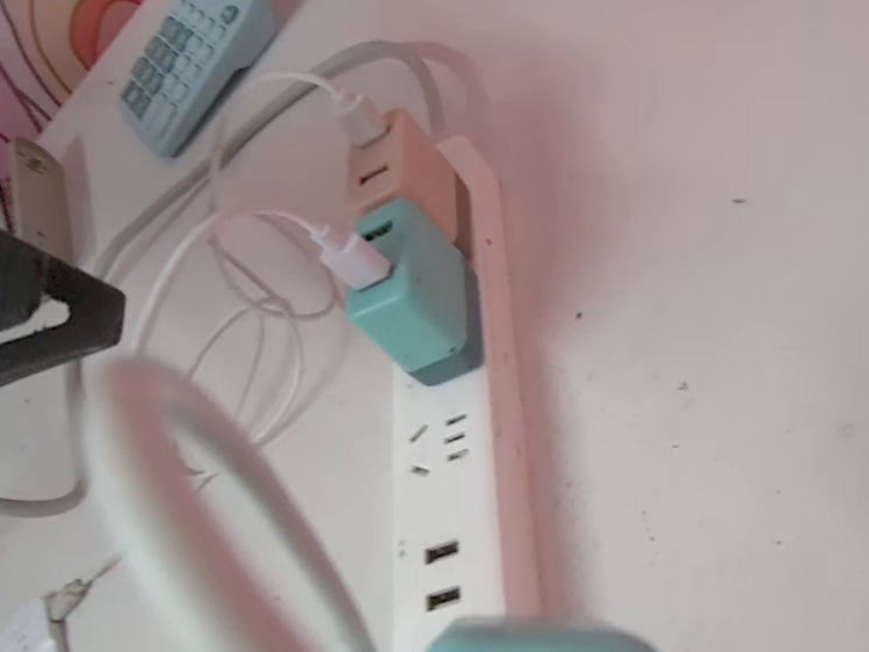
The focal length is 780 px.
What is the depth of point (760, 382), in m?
0.245
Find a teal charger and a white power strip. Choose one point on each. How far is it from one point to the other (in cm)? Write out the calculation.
Teal charger: at (408, 312), depth ≈ 24.6 cm
White power strip: at (463, 515), depth ≈ 25.1 cm
Gap in the image plane ≈ 6.3 cm
Depth gap = 25.1 - 24.6 = 0.5 cm
Straight-line distance = √(gap in the image plane² + depth gap²) = √(6.3² + 0.5²) = 6.3 cm
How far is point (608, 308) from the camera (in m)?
0.287
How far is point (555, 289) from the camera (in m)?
0.304
